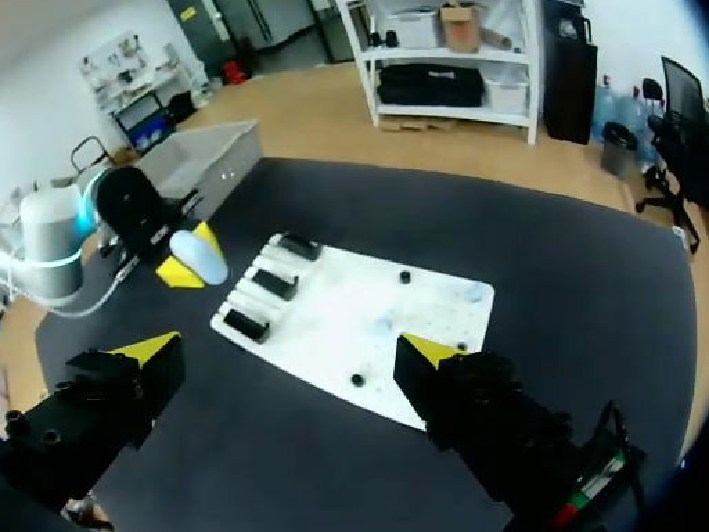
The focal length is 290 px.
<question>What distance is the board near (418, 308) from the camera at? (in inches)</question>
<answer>11.8 inches</answer>
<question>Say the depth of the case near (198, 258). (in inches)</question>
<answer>8.0 inches</answer>
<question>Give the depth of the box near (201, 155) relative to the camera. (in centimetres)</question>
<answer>62.9 centimetres</answer>
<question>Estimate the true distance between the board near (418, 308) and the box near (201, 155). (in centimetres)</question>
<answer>64.2 centimetres</answer>
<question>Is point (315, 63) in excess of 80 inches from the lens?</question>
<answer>Yep</answer>
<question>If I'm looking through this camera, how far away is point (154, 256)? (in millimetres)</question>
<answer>247 millimetres</answer>
